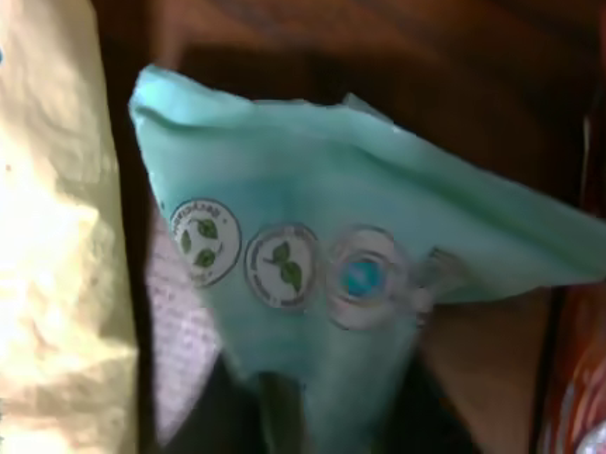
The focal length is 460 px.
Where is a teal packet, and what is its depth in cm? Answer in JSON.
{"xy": [342, 228], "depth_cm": 7.4}
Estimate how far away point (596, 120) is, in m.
0.094
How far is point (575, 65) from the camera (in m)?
0.093
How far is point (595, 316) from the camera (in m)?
0.088
